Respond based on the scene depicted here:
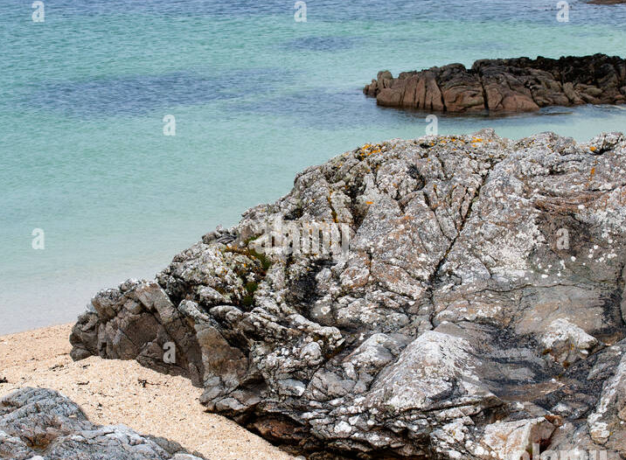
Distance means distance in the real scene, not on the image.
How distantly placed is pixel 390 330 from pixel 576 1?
132ft

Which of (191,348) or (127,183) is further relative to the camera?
(127,183)

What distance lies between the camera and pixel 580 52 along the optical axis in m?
35.5

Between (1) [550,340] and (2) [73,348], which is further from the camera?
(2) [73,348]

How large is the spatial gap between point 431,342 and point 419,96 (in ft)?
68.6

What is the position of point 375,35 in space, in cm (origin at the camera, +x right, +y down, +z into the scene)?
(266, -828, 4018)

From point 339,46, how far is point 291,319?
2820cm

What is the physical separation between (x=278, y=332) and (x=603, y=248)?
4120 millimetres

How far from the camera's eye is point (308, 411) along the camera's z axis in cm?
1063

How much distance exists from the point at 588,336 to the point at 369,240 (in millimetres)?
3090

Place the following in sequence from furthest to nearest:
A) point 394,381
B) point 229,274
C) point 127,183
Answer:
point 127,183 → point 229,274 → point 394,381

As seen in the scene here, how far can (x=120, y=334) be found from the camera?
41.9ft

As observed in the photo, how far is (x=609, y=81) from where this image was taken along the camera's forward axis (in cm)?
3078

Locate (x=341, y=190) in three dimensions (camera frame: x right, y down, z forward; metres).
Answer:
(0.39, -0.54, 12.75)

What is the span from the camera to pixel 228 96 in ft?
102

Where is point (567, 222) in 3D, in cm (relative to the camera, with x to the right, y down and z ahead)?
(321, -9, 1175)

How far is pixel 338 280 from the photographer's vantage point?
11.8m

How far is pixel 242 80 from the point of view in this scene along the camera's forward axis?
33.1 m

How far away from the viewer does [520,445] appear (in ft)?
30.4

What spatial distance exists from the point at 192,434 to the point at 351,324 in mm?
2337

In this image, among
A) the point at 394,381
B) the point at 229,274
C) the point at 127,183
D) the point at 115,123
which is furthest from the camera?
the point at 115,123

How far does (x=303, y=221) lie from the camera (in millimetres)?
12454

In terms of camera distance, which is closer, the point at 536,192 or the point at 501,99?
the point at 536,192
